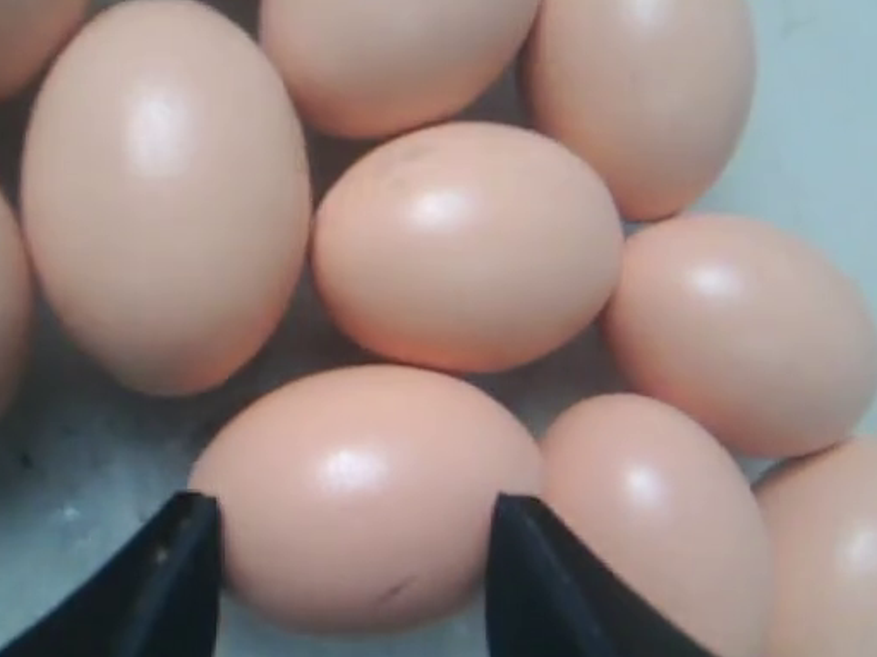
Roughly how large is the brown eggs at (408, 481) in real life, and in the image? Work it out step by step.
Actual size ≈ 4.8 cm
Edge pixels: (224, 557), (527, 433)
Size in pixels = sqrt((527 - 224)^2 + (557 - 433)^2) = 327 px
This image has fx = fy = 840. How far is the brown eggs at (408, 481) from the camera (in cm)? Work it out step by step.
Distance from the camera = focal length * actual size / size in pixels = 840 * 4.8 / 327 = 12.3 cm
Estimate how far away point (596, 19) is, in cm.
14.5
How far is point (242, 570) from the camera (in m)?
0.115
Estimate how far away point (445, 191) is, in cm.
12.7
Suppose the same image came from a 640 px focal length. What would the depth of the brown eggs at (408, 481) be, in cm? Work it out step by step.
Distance from the camera = focal length * actual size / size in pixels = 640 * 4.8 / 327 = 9.4 cm
